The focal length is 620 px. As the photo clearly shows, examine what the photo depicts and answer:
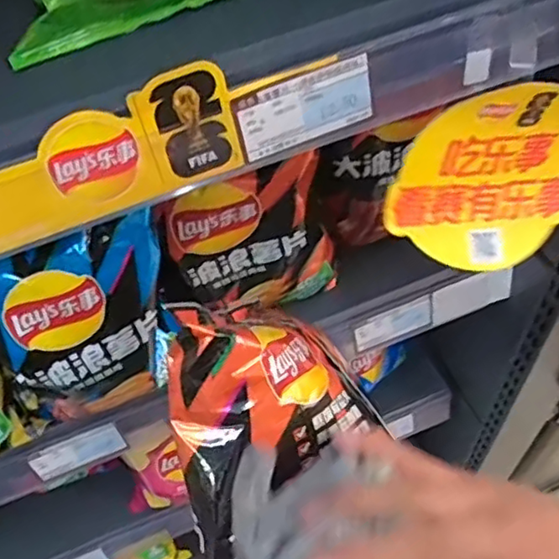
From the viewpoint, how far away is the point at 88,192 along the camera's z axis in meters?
0.33

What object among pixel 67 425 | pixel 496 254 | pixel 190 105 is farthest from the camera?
pixel 67 425

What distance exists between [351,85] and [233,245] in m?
0.14

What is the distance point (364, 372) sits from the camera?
0.68 m

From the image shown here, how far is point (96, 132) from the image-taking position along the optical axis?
1.041ft

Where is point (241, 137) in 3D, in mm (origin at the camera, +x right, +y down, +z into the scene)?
(-20, -72, 344)

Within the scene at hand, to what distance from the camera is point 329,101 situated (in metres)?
0.35

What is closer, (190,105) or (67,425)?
(190,105)

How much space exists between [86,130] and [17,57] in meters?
0.07

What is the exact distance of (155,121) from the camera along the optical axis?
323 mm

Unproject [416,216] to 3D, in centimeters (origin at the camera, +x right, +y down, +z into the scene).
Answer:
(7.8, -3.2, 35.8)

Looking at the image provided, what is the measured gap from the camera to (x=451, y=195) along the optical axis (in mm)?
359

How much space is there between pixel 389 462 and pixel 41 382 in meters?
0.25

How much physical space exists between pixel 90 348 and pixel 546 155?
30.1 centimetres

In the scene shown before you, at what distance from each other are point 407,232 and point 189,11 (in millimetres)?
173

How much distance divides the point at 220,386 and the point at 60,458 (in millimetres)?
324

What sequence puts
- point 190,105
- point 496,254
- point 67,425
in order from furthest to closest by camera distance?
1. point 67,425
2. point 496,254
3. point 190,105

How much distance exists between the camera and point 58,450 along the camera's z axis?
0.50 meters

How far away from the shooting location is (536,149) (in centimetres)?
35.9

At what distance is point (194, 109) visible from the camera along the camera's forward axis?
12.87 inches

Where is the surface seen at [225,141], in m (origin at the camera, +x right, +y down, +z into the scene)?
(-0.028, -0.069, 0.343)
